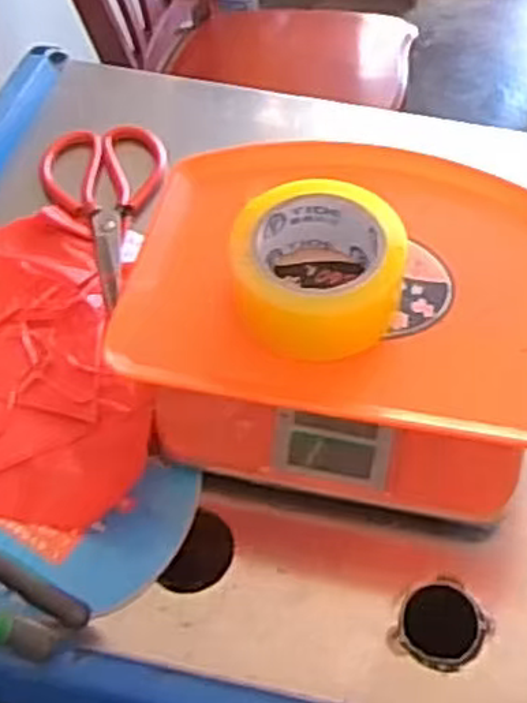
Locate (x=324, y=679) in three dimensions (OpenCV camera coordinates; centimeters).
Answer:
(3.8, 19.9, 57.8)

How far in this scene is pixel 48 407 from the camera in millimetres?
683

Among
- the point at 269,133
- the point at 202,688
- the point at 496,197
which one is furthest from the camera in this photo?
the point at 269,133

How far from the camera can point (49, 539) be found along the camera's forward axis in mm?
634

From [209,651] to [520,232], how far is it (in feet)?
1.141

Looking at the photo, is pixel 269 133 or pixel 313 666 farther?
pixel 269 133

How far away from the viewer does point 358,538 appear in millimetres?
632

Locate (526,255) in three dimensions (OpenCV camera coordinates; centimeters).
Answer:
(18.3, -6.7, 62.0)

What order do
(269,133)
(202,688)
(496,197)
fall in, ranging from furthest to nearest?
1. (269,133)
2. (496,197)
3. (202,688)

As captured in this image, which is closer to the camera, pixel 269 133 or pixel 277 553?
pixel 277 553

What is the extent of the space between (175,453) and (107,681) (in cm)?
14.4

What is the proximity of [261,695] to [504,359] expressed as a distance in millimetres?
256

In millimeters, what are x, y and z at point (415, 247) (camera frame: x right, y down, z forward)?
(106, -73, 624)

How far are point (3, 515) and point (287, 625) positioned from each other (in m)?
0.210

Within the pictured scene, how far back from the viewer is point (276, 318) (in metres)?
0.564

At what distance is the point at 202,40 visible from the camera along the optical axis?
168.0cm

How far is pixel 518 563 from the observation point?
61.8 cm

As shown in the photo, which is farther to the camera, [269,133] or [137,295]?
[269,133]

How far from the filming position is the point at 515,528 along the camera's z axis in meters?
0.635

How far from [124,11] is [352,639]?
43.33 inches

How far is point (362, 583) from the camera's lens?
2.002 ft

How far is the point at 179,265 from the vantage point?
62.6cm

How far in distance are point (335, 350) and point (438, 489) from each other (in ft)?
0.377
